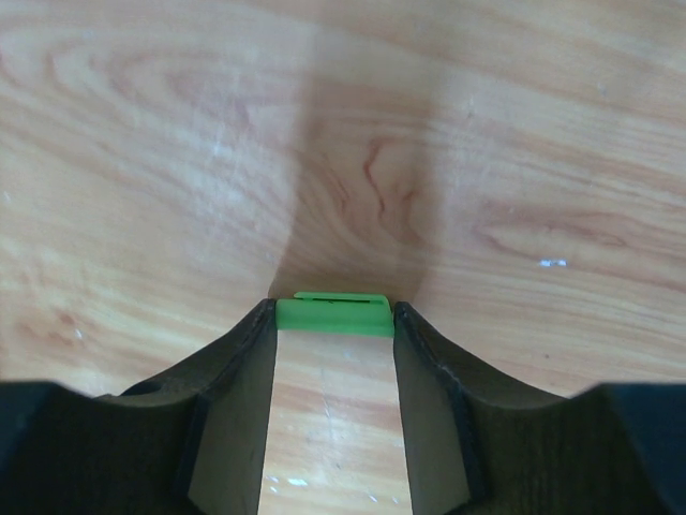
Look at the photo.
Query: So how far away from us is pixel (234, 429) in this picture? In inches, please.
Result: 3.2
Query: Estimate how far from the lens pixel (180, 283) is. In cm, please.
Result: 15.0
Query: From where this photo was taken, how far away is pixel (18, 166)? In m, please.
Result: 0.131
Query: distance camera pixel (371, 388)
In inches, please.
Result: 6.7
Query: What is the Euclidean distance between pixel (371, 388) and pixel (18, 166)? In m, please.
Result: 0.147
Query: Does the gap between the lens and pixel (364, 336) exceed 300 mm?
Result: no
